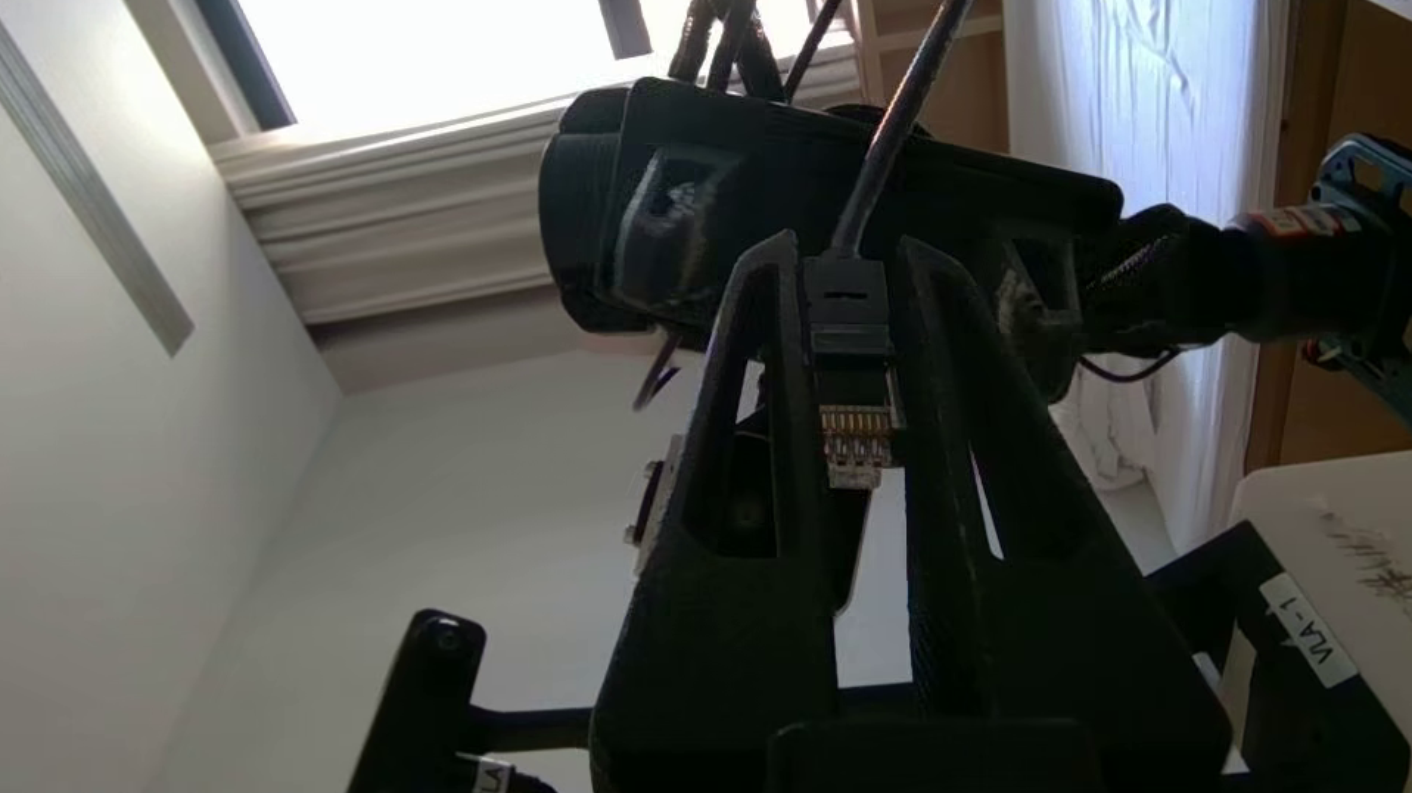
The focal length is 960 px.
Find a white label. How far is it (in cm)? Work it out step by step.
Location: (1291, 609)
Opposite edges: (1268, 579), (1342, 680)
Size in pixels = √((1342 − 1268)² + (680 − 579)²) = 125 px
Actual size ≈ 3.6 cm
Depth = focal length × actual size ÷ size in pixels = 960 × 3.6 ÷ 125 = 27.6 cm
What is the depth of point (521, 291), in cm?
286.0
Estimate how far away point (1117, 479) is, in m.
2.154
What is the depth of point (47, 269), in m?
1.955
